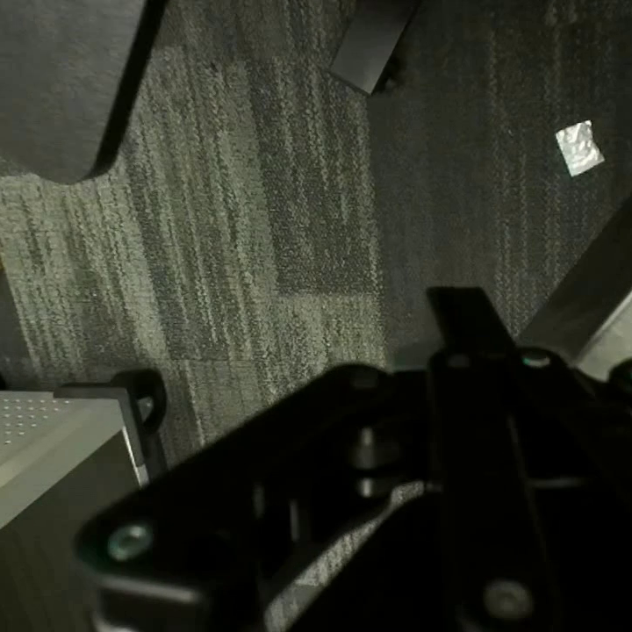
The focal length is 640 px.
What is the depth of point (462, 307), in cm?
15.5
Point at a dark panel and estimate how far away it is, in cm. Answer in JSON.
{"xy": [4, 80], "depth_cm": 24.9}
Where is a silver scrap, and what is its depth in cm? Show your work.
Location: (579, 148)
Opposite edges: (571, 125), (589, 169)
Apparent size = √((589 - 571)² + (169 - 125)²) = 48 px
True size ≈ 6.3 cm
Distance = focal length × true size / apparent size = 640 × 6.3 / 48 = 84.0 cm
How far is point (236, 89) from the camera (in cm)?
94.4
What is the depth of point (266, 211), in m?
1.004
